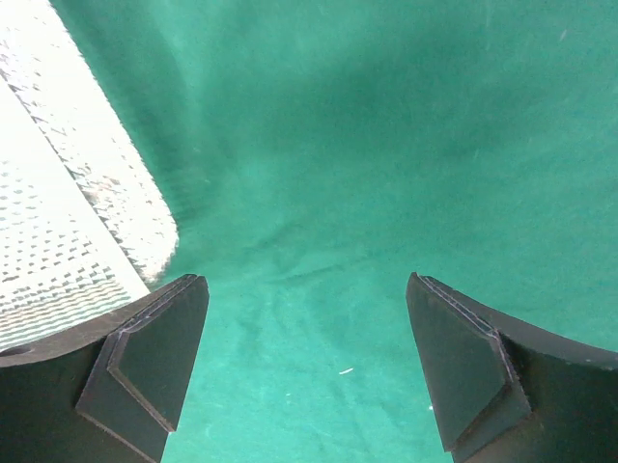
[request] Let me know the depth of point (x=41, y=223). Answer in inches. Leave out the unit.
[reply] 8.4
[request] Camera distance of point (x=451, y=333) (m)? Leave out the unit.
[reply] 0.103
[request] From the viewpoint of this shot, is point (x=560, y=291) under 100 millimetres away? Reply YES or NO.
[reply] NO
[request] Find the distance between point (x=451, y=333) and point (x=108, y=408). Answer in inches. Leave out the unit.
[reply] 3.4
